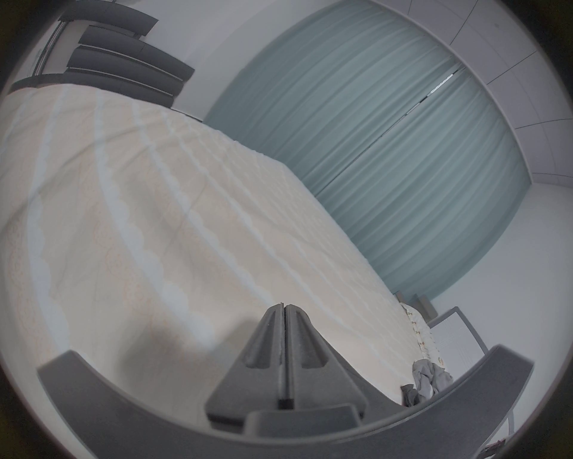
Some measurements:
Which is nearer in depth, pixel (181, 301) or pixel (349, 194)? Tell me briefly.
Going with pixel (181, 301).
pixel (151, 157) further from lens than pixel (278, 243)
no
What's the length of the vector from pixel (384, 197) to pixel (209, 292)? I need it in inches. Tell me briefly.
Looks like 56 in.
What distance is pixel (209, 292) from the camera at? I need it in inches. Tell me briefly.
Somewhere near 5 in.
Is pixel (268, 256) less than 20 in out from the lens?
yes
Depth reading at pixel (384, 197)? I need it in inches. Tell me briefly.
Roughly 46 in.
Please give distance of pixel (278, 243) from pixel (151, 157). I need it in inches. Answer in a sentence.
I get 9 in.
